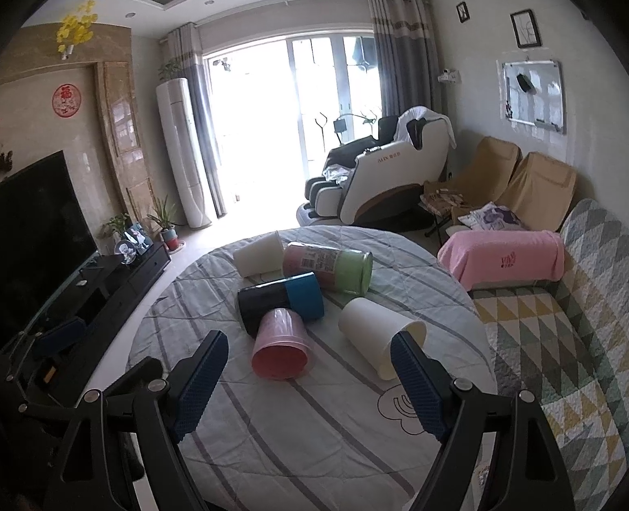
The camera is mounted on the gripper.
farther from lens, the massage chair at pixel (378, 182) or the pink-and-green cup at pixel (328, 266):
The massage chair.
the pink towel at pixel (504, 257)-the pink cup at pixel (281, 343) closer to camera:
The pink cup.
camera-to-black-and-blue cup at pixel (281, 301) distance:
12 inches.
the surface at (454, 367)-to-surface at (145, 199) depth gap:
68 inches.
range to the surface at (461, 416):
2 inches.
